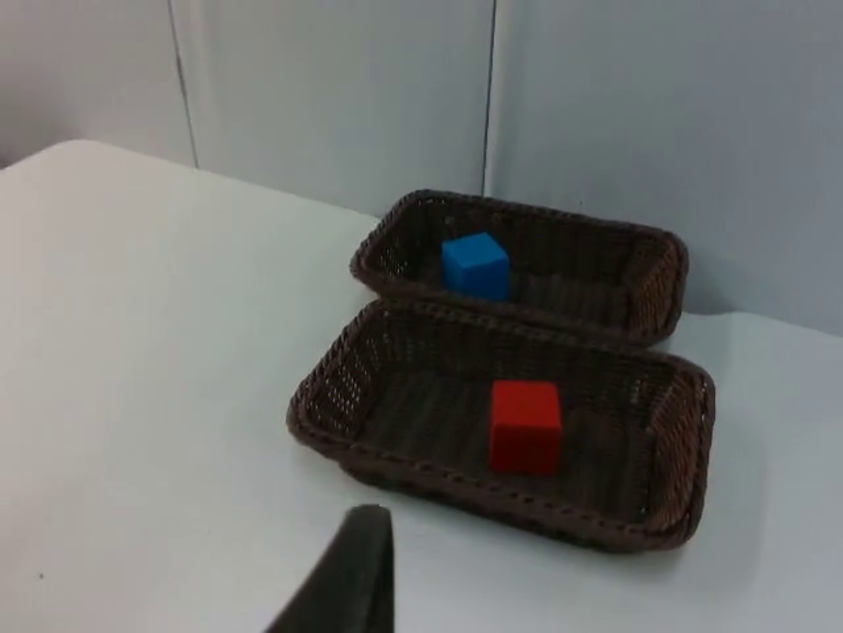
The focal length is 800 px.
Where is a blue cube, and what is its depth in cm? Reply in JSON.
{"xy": [476, 263], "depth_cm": 73.4}
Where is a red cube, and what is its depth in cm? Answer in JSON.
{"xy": [524, 442], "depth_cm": 58.1}
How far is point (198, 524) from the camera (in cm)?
57.8
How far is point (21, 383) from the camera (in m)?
0.70
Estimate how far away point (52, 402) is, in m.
0.68
